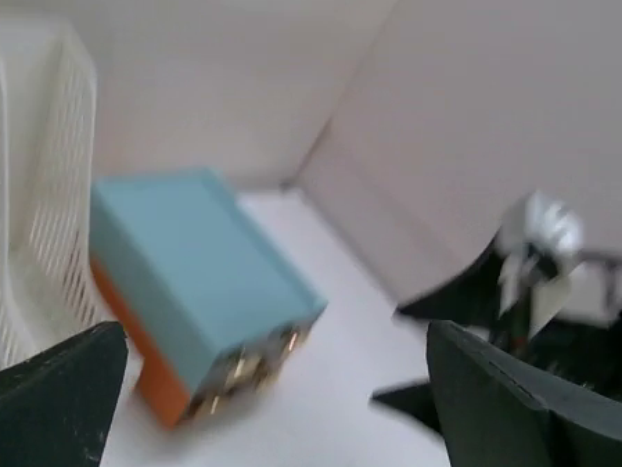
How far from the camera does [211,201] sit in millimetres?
621

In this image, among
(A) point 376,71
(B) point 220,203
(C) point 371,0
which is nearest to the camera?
(B) point 220,203

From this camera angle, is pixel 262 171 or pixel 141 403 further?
pixel 262 171

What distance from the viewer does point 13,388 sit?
9.1 centimetres

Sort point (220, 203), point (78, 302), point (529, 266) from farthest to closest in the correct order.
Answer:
point (220, 203), point (78, 302), point (529, 266)

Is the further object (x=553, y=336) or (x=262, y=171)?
(x=262, y=171)

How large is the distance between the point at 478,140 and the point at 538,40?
0.15m

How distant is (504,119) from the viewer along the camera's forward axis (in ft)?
2.55

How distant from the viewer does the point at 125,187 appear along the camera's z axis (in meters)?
0.56

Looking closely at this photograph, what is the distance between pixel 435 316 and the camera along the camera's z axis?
461 millimetres

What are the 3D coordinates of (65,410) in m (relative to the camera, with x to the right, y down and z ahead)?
(-0.051, 0.036, 0.107)

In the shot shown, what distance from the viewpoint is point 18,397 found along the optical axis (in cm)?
8.9

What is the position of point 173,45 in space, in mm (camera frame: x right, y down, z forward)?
(-163, -223, 654)

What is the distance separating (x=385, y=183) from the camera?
0.92 metres

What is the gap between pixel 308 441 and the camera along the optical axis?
0.62 metres

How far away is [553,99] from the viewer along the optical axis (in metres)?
0.73

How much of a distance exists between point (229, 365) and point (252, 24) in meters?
0.44

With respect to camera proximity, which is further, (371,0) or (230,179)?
(230,179)

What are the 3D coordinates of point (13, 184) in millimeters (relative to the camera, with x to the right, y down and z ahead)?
(-315, -51, 564)

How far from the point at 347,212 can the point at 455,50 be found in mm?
314

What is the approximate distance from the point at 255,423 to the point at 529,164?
504 mm

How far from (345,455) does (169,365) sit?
258 mm

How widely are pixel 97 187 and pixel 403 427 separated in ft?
1.61
